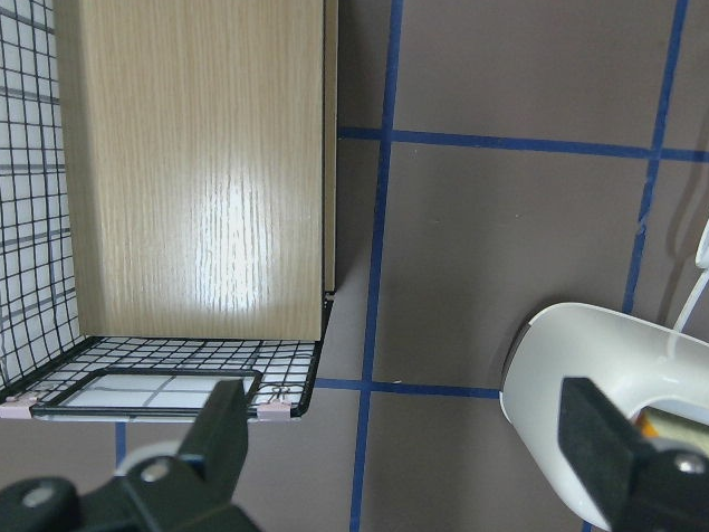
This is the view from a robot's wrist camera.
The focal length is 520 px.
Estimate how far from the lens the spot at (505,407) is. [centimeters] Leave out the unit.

48.0

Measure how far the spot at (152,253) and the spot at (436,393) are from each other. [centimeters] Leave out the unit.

28.8

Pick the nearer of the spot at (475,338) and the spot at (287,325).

spot at (287,325)

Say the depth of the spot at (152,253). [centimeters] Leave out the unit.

39.7

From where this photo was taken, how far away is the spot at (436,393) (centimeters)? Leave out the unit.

50.0

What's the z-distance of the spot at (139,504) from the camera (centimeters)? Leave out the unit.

9.4

